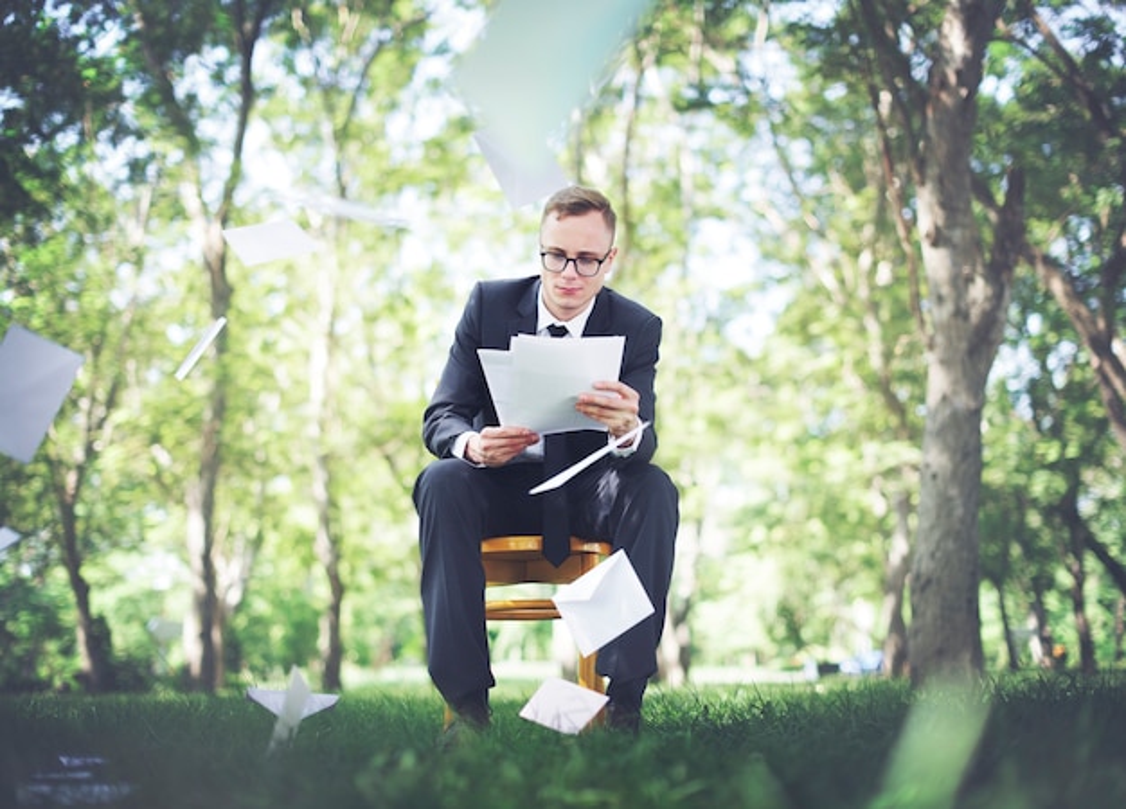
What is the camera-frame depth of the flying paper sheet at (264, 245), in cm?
382.4
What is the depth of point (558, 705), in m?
2.820
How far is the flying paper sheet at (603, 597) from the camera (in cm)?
285.0
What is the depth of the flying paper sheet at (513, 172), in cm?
408.2
